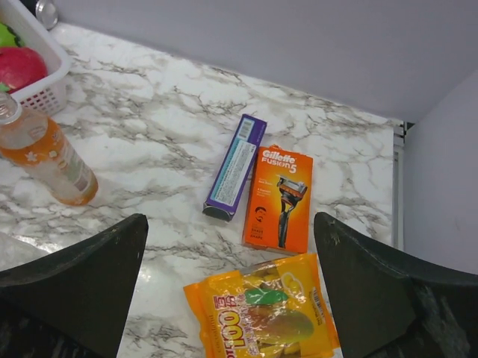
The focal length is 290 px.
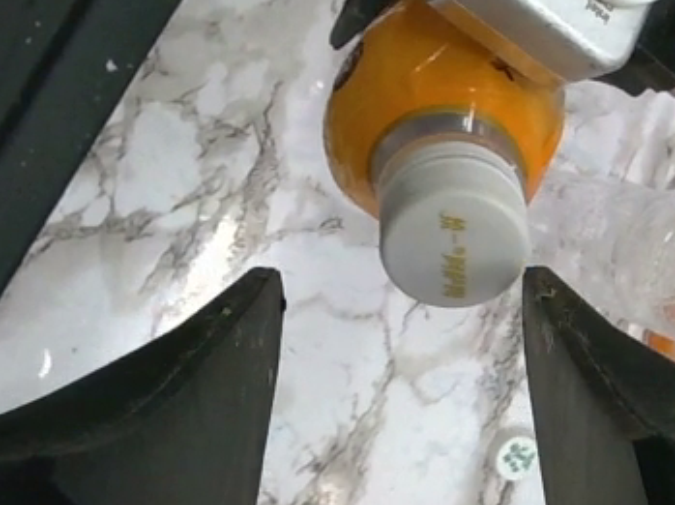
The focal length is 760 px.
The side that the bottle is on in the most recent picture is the right.
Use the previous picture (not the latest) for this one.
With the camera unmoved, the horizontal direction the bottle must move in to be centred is right.
